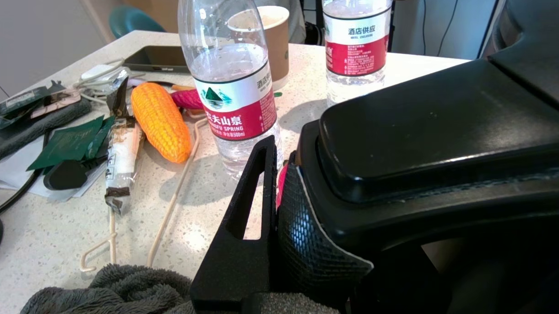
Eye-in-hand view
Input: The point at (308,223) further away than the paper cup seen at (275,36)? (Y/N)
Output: N.
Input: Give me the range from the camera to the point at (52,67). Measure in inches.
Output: 56.9
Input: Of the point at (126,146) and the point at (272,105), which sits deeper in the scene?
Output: point at (126,146)
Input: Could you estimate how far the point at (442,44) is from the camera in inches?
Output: 58.0
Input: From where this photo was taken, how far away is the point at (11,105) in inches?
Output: 16.7
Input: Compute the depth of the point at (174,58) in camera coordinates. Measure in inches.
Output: 21.2
